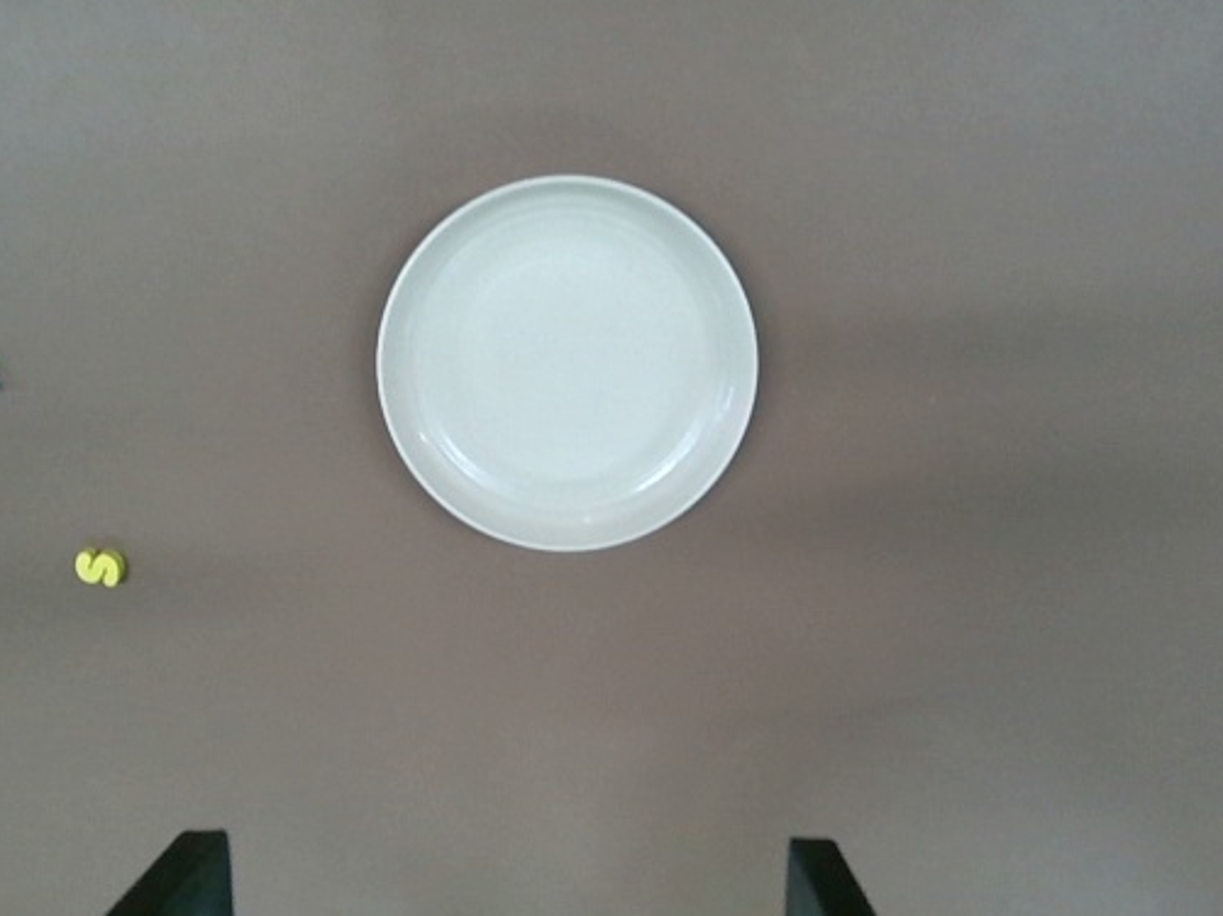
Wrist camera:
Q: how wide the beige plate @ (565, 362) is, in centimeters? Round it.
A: 20 centimeters
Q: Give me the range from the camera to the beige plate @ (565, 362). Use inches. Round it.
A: 20 inches
